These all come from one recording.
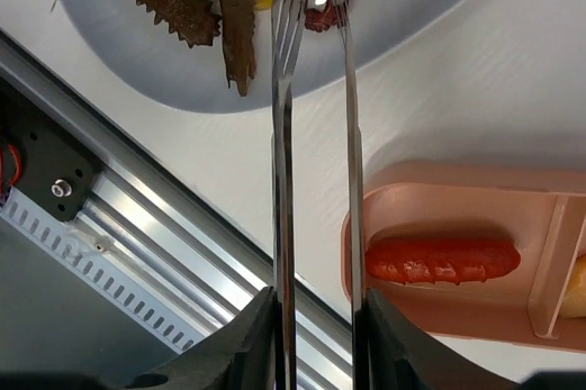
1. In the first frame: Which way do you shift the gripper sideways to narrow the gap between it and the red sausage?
right
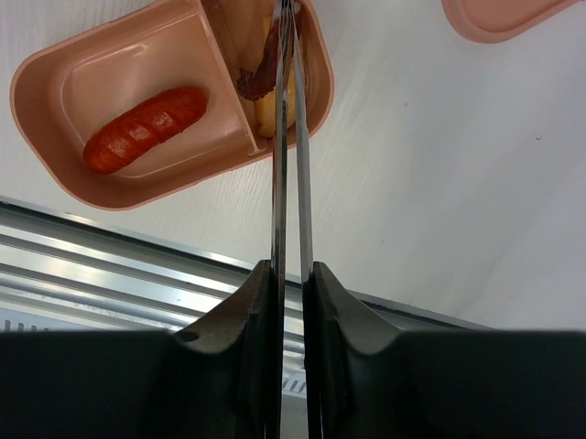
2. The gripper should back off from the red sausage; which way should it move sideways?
right
